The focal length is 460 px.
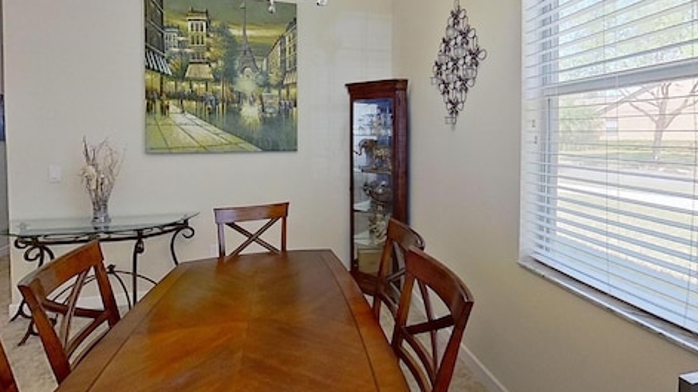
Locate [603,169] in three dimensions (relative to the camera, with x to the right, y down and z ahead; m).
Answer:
(0.92, -0.10, 1.61)

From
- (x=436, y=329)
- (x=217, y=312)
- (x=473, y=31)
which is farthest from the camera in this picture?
(x=473, y=31)

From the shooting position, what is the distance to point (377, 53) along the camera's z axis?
13.1ft

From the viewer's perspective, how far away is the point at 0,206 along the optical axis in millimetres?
5182

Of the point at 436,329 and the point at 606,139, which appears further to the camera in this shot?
the point at 606,139

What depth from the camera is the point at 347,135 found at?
4.01 meters

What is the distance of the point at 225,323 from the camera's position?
4.83 ft

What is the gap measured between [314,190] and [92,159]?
5.52ft

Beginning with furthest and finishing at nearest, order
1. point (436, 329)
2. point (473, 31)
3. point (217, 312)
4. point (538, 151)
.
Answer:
1. point (473, 31)
2. point (538, 151)
3. point (217, 312)
4. point (436, 329)

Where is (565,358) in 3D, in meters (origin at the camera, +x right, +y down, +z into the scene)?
(0.85, 0.64, 1.77)

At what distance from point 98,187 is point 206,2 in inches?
63.1

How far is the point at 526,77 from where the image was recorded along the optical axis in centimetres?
202

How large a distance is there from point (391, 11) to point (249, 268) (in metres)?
2.85

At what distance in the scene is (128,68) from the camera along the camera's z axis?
3.57m

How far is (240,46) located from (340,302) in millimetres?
2754

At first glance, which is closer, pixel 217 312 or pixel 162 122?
pixel 217 312

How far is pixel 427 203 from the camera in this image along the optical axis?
3292 millimetres

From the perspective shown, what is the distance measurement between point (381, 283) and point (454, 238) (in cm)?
113

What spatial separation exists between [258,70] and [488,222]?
7.62 feet

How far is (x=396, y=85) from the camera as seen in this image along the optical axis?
3.51 meters

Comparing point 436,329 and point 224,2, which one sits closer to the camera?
point 436,329

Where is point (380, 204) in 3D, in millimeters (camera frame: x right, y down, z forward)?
(265, 74, 3824)

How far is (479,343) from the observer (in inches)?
99.4
